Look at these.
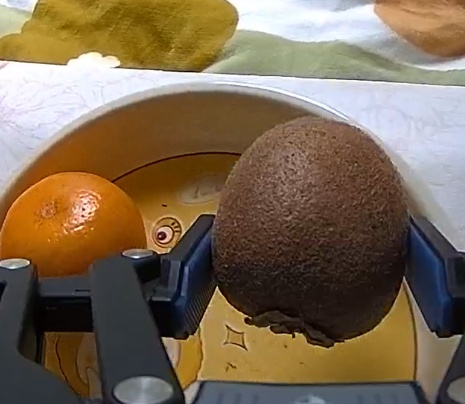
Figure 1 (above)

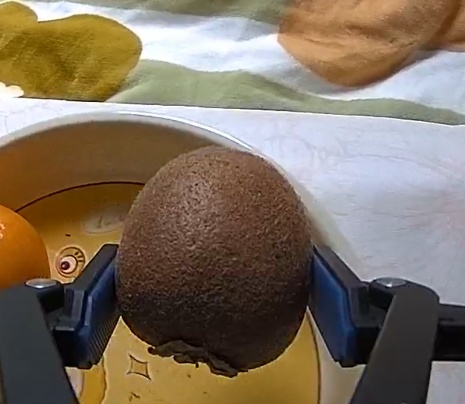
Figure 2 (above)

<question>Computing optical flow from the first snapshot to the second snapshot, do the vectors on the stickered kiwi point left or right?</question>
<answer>left</answer>
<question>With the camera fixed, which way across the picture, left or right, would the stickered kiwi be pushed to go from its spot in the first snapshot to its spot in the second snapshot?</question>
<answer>left</answer>
